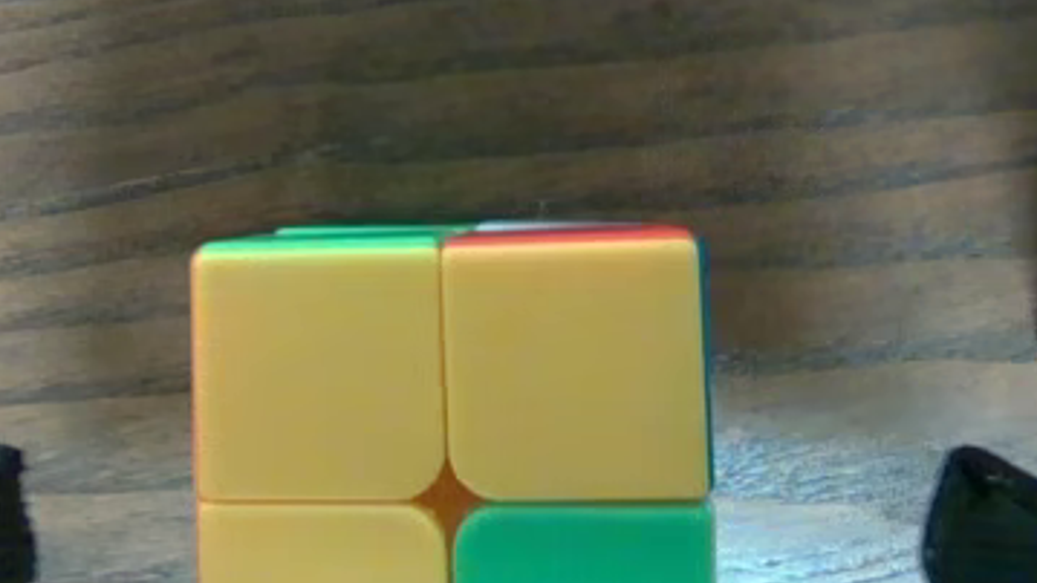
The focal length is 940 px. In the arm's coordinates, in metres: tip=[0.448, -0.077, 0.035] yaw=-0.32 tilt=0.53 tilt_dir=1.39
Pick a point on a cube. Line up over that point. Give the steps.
Cube: pixel (454, 471)
Going straight down, the gripper lands at: (453, 501)
Offset right in the picture ~ 0.001 m
Offset up in the picture ~ 0.006 m
Picture right, in the arm's axes = (cos(yaw), sin(yaw)) = (cos(-0.32), sin(-0.32)) = (0.949, -0.315)
Picture up, in the arm's axes = (-sin(yaw), cos(yaw)) = (0.315, 0.949)
Move = offset right * picture right + offset up * picture up = 0.001 * (0.949, -0.315) + 0.006 * (0.315, 0.949) = (0.003, 0.005) m
Goal = tip + move = (0.448, -0.077) + (0.003, 0.005) = (0.451, -0.072) m
Length of the move = sqrt(0.003**2 + 0.005**2) = 0.006 m
Already lined up (within 0.02 m)? 0.006 < 0.02, so yes
